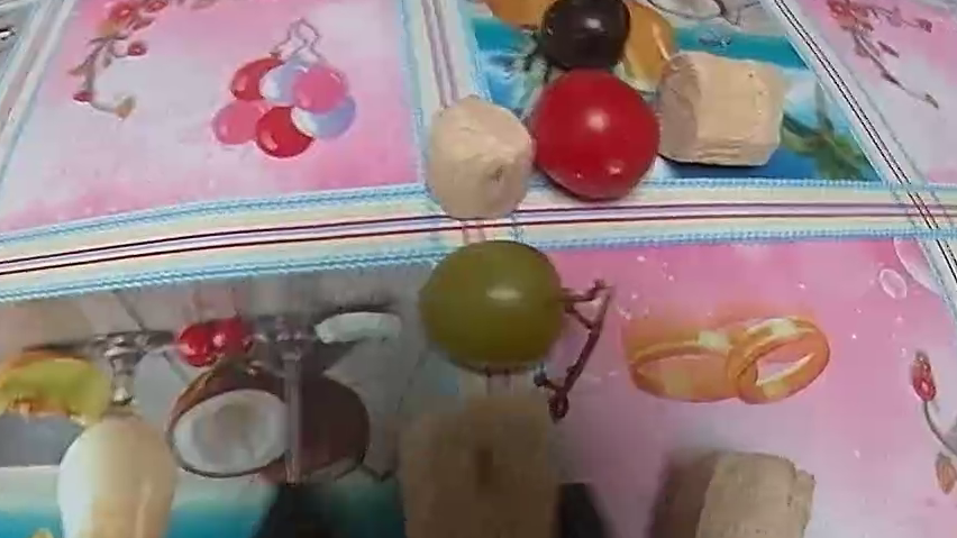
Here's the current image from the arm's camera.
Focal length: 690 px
If the camera moved only as far as the dark plum is away, would it still fall short of the beige chunk?
Answer:
no
With a gradient filter shading the lower part of the frame, which of the dark plum or the beige chunk receives heavier shading?
Answer:
the beige chunk
